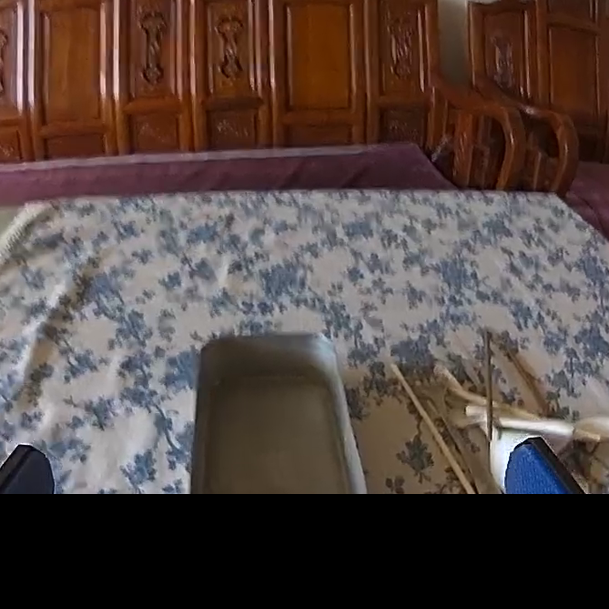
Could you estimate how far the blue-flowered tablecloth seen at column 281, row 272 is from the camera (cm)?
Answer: 72.4
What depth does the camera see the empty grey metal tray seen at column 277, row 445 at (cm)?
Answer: 45.7
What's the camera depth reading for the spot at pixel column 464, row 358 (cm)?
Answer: 57.0
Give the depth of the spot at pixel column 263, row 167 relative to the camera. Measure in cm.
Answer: 143.4
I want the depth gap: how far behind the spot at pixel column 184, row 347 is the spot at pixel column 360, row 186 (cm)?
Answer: 72.1
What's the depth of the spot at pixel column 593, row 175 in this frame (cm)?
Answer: 145.4
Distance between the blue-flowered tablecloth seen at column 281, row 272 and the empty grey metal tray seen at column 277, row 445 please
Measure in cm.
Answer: 29.9
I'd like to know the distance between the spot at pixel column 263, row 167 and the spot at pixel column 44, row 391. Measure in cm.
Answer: 100.9
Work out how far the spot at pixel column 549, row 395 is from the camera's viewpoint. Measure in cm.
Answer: 51.8
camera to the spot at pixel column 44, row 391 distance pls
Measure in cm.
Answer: 49.8
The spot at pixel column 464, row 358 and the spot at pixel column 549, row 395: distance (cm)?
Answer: 10.0
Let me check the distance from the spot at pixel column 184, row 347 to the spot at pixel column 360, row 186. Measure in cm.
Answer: 80.4
